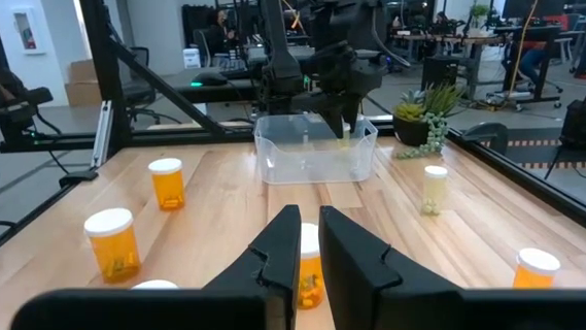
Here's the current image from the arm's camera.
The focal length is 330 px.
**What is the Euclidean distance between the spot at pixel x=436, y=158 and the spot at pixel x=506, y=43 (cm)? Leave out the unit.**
389.9

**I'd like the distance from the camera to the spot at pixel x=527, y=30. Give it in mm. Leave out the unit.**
3596

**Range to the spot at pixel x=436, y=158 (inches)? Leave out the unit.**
25.1

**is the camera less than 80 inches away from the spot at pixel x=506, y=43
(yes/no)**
no

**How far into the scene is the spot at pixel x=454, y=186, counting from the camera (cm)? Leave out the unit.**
52.7

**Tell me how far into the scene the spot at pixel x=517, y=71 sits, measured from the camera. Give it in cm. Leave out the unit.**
376.5

